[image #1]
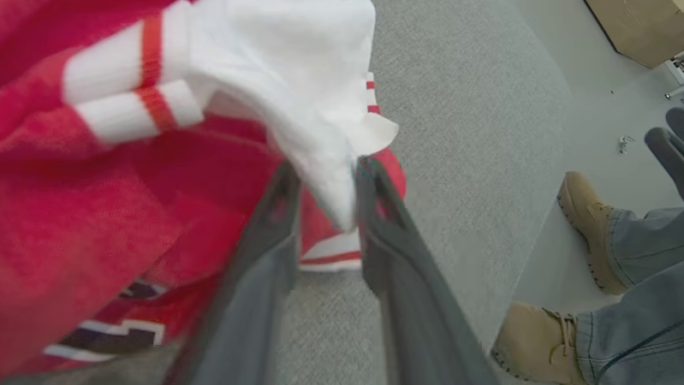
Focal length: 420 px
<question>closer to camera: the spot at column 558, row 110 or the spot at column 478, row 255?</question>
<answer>The spot at column 478, row 255</answer>
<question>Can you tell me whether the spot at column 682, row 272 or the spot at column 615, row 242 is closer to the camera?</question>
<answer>The spot at column 682, row 272</answer>
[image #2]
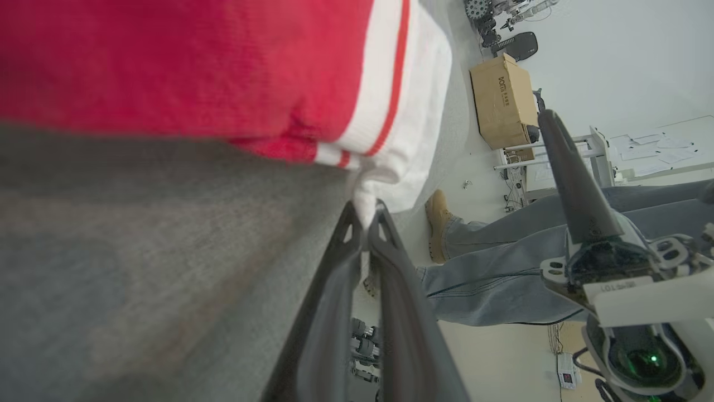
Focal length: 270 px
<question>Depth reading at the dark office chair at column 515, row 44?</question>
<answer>3099 mm</answer>
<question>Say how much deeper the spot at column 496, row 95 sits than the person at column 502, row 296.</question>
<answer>1377 mm</answer>
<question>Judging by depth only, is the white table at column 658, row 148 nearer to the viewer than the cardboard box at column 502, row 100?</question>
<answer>No</answer>
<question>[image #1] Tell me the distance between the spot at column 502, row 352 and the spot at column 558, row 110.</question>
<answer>417 mm</answer>
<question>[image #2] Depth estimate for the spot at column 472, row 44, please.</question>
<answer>2556 mm</answer>
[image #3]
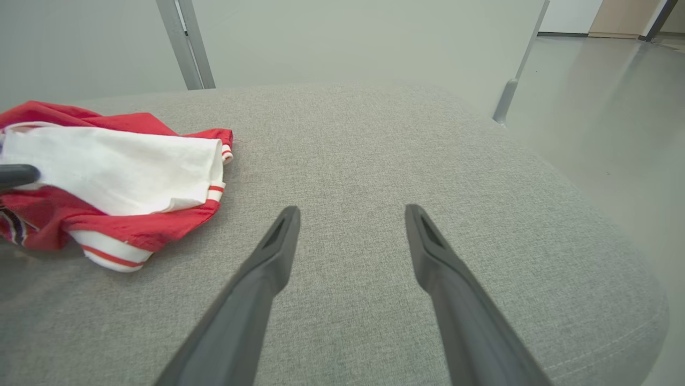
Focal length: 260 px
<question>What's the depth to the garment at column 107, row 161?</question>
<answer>180 mm</answer>
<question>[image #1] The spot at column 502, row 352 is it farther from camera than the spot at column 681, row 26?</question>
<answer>No</answer>
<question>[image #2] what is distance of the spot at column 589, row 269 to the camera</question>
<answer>147 mm</answer>
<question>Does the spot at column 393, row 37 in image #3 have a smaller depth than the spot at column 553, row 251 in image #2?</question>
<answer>No</answer>
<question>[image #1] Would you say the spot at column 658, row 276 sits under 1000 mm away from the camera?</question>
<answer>Yes</answer>
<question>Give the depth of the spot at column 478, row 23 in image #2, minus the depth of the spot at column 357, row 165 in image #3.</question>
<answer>2500 mm</answer>
